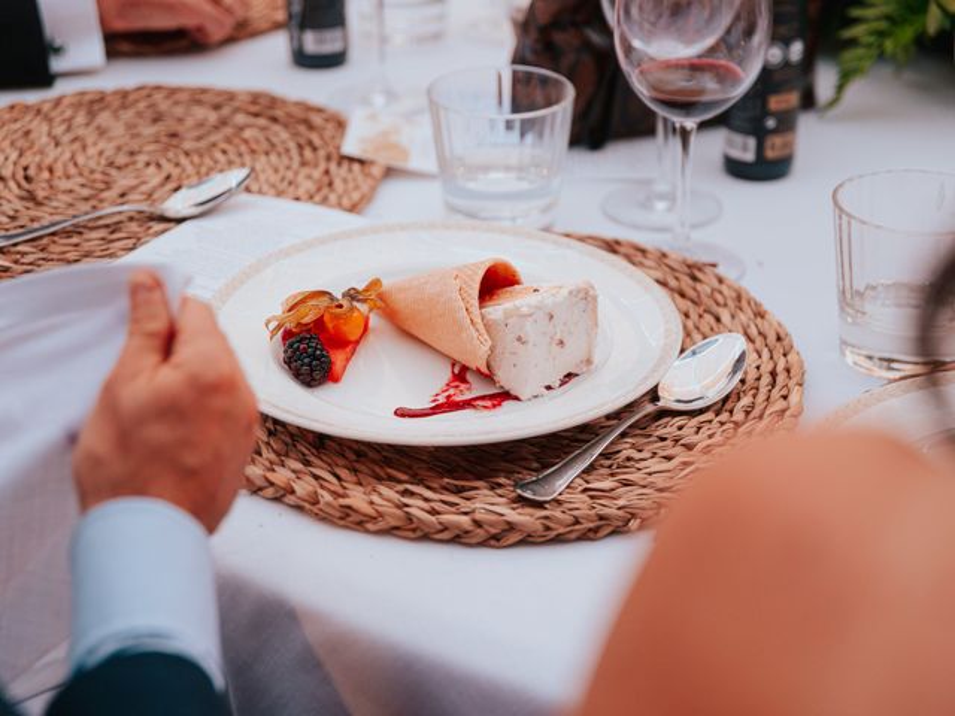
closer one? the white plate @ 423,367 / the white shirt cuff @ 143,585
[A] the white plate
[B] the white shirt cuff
B
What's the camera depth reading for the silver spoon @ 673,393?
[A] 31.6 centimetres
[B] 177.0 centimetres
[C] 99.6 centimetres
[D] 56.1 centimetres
C
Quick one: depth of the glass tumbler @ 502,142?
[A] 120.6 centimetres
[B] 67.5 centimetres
A
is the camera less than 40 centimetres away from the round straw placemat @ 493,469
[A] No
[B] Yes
A
